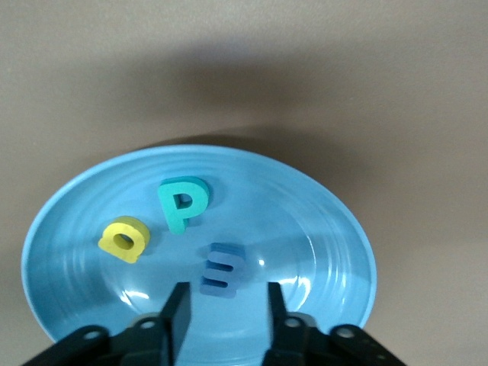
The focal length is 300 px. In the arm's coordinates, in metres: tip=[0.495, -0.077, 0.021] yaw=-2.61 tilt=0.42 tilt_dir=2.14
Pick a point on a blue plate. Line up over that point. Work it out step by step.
Blue plate: pixel (320, 228)
Going straight down, the gripper lands at: (228, 278)
Error right in the picture ≈ 0.053 m
Error up in the picture ≈ 0.031 m
Picture right, in the arm's axes = (cos(yaw), sin(yaw)) = (cos(-2.61), sin(-2.61)) = (-0.862, -0.507)
Picture up, in the arm's axes = (-sin(yaw), cos(yaw)) = (0.507, -0.862)
Move = error right × picture right + error up × picture up = 0.053 × (-0.862, -0.507) + 0.031 × (0.507, -0.862) = (-0.030, -0.054) m
New position = tip + move = (0.495, -0.077) + (-0.030, -0.054) = (0.465, -0.131) m
Length of the move = √((-0.030)² + (-0.054)²) = 0.062 m
Lined up before the move (within 0.02 m)? 0.062 ≥ 0.02, so no
